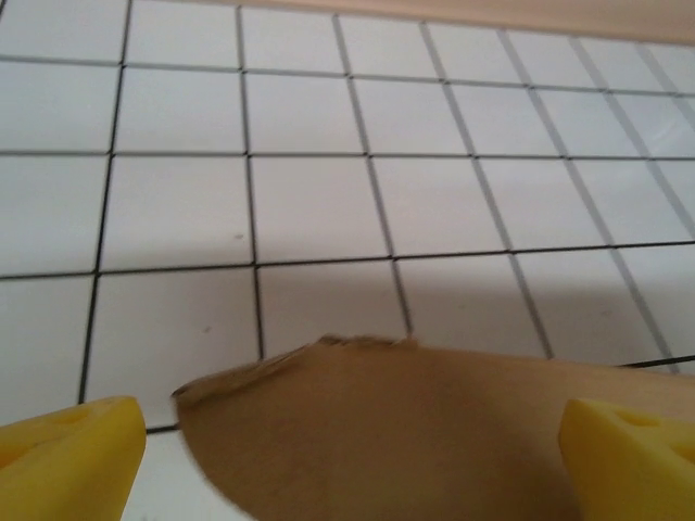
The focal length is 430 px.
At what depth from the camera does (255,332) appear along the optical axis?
0.272 m

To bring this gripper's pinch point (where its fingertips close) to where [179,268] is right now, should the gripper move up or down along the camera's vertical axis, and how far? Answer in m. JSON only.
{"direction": "up", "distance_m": 0.030}

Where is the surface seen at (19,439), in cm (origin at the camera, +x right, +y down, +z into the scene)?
(-5.5, 3.0, 7.2)

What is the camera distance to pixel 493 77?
1.485 feet

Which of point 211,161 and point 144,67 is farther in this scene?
point 144,67

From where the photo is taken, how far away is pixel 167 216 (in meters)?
0.300

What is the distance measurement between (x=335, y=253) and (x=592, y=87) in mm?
382

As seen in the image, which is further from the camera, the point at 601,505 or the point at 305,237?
the point at 305,237

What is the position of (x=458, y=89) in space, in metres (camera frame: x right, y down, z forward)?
(0.114, -0.175, 0.431)

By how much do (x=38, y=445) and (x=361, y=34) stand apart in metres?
0.466

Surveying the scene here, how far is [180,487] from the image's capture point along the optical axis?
22.3 centimetres

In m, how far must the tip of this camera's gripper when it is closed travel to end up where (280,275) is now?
0.208

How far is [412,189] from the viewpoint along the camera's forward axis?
0.355 meters

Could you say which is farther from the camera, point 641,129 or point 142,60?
point 641,129

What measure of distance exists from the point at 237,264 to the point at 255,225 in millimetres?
34

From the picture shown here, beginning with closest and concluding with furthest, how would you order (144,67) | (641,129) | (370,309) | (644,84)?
(370,309) → (144,67) → (641,129) → (644,84)

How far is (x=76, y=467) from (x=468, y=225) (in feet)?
1.042

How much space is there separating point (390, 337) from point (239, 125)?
21.2 centimetres

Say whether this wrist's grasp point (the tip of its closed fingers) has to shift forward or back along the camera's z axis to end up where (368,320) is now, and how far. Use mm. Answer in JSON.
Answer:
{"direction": "forward", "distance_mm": 197}

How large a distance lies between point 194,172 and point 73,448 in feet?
0.916

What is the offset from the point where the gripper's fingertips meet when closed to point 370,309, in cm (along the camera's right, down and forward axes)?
(1.6, -0.2, 20.1)

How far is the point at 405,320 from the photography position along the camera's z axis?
0.970 feet

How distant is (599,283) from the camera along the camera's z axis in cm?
34.3

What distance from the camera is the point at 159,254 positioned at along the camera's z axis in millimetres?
286

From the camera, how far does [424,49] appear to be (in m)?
0.453

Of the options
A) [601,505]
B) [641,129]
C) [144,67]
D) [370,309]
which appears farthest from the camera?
[641,129]

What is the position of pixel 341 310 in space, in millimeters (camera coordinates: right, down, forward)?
(-3, 32, 290)
